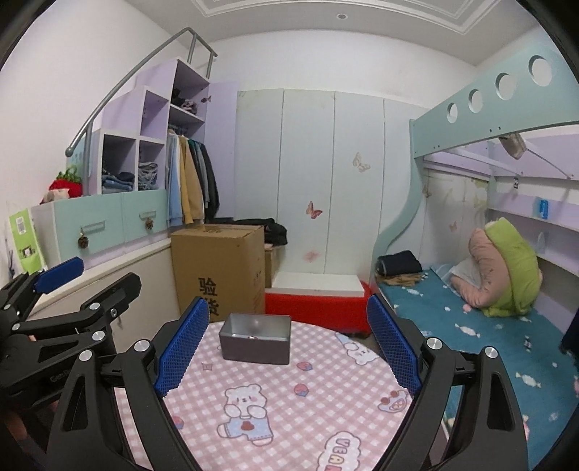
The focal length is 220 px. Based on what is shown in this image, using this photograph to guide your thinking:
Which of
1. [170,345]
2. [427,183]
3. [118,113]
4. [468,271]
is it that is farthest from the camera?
[427,183]

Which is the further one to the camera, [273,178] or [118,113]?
[273,178]

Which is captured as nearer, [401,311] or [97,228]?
[97,228]

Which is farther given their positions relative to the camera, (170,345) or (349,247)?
(349,247)

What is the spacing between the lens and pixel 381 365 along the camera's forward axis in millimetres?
392

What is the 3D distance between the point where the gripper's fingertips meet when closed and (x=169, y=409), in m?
0.348

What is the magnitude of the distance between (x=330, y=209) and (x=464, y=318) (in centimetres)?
122.0

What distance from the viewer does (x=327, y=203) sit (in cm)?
166.1

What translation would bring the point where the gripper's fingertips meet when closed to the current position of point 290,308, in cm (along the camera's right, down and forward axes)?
(2.9, 41.9, 134.2)

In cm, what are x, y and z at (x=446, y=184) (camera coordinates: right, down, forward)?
(133.4, -46.9, 146.4)

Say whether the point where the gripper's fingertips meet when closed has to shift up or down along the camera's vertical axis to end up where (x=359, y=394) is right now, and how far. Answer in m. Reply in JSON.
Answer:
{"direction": "down", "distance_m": 0.243}

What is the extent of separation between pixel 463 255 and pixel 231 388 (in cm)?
210.4

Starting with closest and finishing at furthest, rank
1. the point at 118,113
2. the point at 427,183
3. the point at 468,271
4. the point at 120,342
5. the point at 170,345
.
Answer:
the point at 170,345, the point at 120,342, the point at 118,113, the point at 468,271, the point at 427,183

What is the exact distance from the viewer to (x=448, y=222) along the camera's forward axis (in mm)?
1527

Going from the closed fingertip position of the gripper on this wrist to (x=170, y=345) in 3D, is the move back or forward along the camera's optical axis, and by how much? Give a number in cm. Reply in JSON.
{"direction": "back", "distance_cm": 5.8}

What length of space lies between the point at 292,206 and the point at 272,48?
4.719 ft

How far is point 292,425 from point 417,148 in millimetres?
1756

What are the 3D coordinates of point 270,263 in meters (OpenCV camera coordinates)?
(-0.102, 0.150, 1.469)

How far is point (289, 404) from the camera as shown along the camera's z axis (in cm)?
31.0

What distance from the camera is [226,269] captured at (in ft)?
3.497

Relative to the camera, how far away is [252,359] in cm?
41.3

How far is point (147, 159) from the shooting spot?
1.131 meters

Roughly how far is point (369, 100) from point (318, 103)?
418mm

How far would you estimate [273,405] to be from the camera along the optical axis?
12.07 inches

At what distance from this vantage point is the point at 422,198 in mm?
1528

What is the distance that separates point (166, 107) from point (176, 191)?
55.4cm

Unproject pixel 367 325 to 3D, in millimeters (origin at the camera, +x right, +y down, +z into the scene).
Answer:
(583, 597, 1441)
